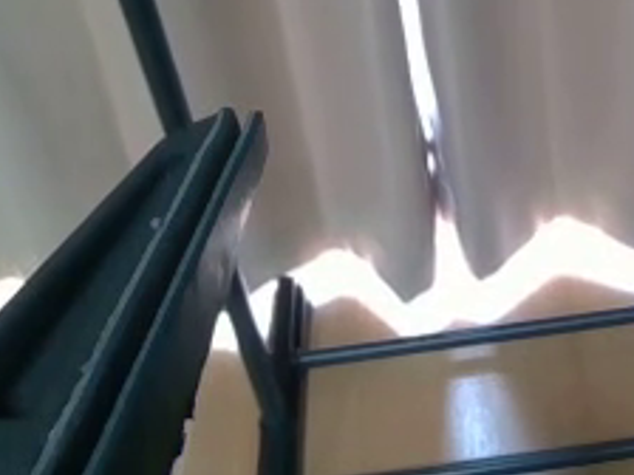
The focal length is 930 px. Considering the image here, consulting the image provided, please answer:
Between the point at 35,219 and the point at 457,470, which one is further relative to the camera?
the point at 35,219

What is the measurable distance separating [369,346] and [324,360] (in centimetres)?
4.8

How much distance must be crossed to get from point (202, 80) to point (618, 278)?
19.06 inches

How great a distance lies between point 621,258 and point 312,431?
377 millimetres

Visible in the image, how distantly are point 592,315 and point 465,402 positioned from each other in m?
0.167

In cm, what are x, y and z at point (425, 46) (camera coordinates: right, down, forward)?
(9.9, -17.4, 83.4)

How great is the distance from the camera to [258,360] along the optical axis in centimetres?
86.2

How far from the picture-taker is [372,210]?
3.179 feet

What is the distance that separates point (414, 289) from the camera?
1018mm

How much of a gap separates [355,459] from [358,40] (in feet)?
1.299

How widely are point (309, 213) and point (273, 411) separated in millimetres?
235

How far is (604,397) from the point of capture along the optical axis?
89.0cm

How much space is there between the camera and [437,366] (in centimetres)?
96.7

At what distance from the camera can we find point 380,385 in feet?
3.169

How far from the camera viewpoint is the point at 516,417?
2.950 ft

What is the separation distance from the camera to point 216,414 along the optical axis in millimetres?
988

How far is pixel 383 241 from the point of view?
987 mm

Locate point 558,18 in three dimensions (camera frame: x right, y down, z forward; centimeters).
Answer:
(22.5, -20.6, 83.4)

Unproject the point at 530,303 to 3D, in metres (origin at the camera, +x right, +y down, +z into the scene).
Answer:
(0.232, 0.073, 0.994)
